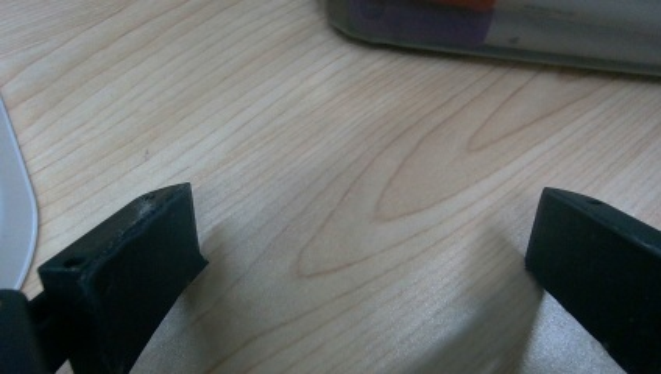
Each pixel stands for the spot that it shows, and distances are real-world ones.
Operator: How long would a straight line from the point at x=574, y=175 to the point at x=515, y=232 be?
Robot: around 3.1 centimetres
Operator: What's the distance between the point at x=613, y=240 and the point at x=270, y=128?
Robot: around 9.5 centimetres
Operator: Please estimate how far the point at x=215, y=245 lies from the point at x=56, y=25.
Robot: around 11.9 centimetres
Operator: Camera-to-point at x=574, y=175 range?
Robot: around 10.9 centimetres
